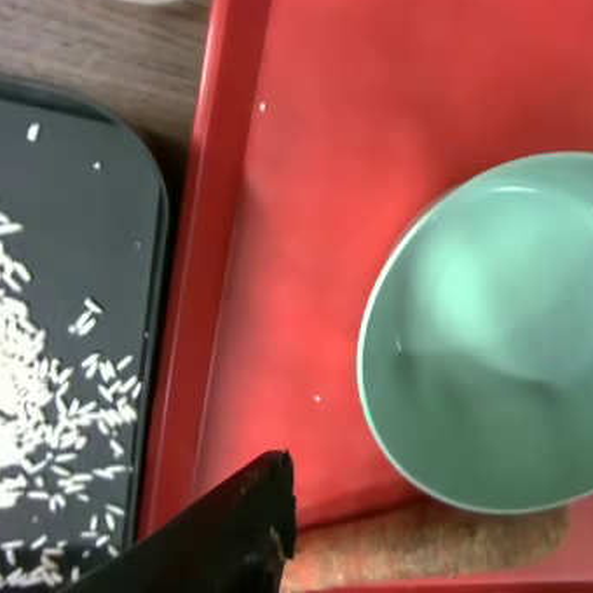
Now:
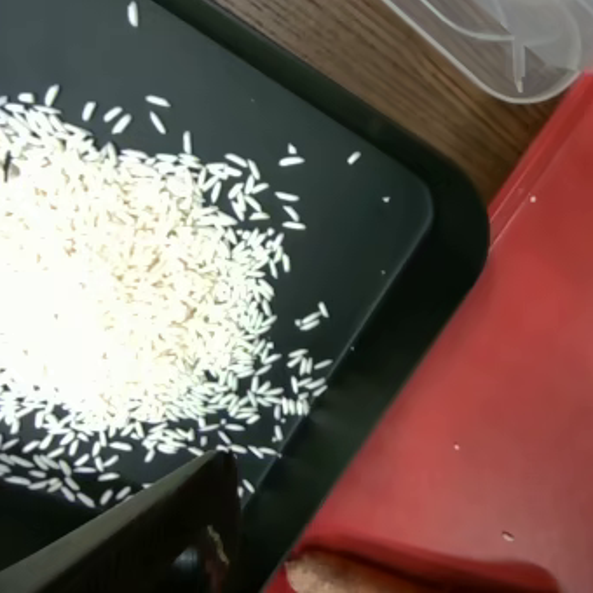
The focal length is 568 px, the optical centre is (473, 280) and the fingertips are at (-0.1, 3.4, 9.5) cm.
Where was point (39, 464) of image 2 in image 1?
out of view
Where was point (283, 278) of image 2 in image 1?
[28, 288]
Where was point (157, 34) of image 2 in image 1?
out of view
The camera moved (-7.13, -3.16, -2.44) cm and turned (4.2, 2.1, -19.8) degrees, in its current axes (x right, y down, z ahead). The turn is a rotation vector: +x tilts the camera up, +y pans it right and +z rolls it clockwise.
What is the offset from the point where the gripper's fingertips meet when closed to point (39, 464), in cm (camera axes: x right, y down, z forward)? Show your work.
Match in image 1: out of view, so can't triangulate
Depth: about 19.3 cm
Right of the camera: about -15.0 cm
Down from the camera: about 6.3 cm
Offset = (right, down, depth) - fingertips = (-15.0, 6.3, 19.3) - (-0.1, 3.4, 9.5) = (-14.9, 2.9, 9.8) cm
If I closed now, would that point be between the fingertips? no
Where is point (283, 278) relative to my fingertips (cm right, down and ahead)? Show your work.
Match in image 1: (28, 288)
Lens distortion: small
With the camera's turn undone = (28, 288) rotated by (-4.2, -2.1, 19.8) degrees = (14, 171)
Parallax in x = 14 - 283 = -269 px
Pixels from centre = 14 - 473 = -459 px
Depth = (focal length * move right - pixels from centre * move ahead) / parallax = (568 * (-7.13) - (-459) * (-2.44)) / (-269) = (-4049.84 - 1119.96) / (-269) = -5169.8 / (-269) = 19.2 cm
Right of the camera = (x - centre x) * depth / focal length = (283 - 473) * 19.2 / 568 = -6.4 cm
Down from the camera = (y - centre y) * depth / focal length = (278 - 280) * 19.2 / 568 = -0.1 cm
Offset = (right, down, depth) - fingertips = (-6.4, -0.1, 19.2) - (-0.1, 3.4, 9.5) = (-6.3, -3.5, 9.7) cm
If I closed now, would that point be between the fingertips? no
